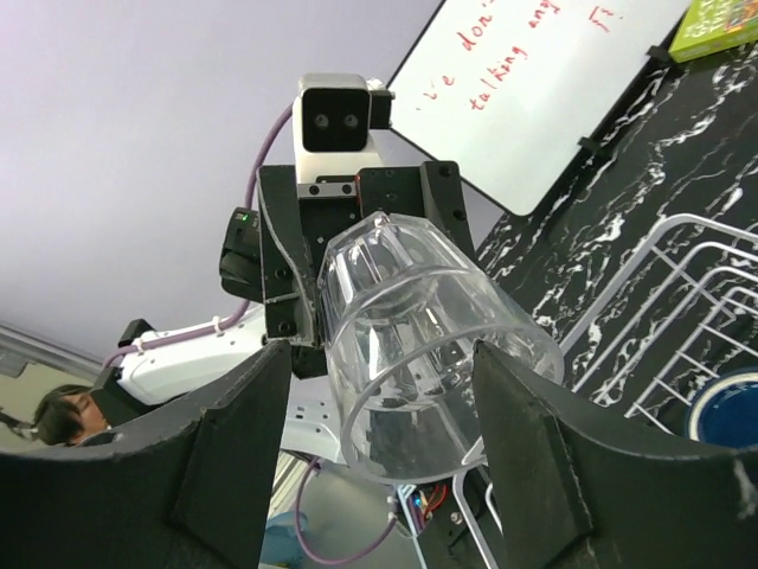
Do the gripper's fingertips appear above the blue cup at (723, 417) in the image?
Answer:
yes
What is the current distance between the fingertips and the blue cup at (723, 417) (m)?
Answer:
0.252 meters
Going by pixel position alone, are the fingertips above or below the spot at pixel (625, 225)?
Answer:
below
